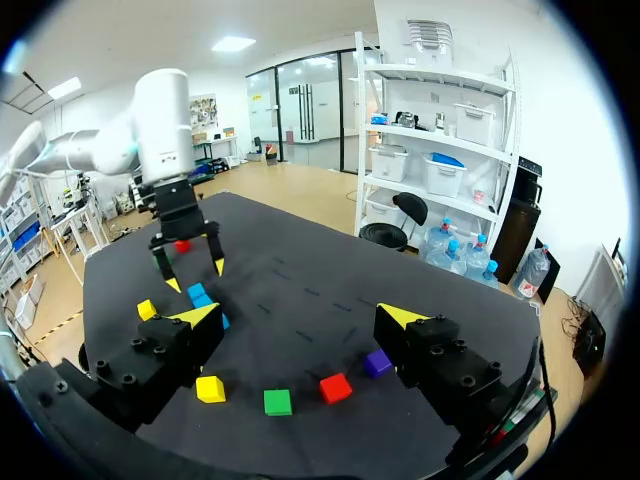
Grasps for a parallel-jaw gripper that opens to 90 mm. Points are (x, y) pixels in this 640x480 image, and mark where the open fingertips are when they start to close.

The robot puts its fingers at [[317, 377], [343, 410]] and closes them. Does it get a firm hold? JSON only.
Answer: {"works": true}

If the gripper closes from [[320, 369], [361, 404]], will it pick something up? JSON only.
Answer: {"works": true}

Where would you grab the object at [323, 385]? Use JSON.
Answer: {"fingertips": [[314, 399], [352, 383]]}

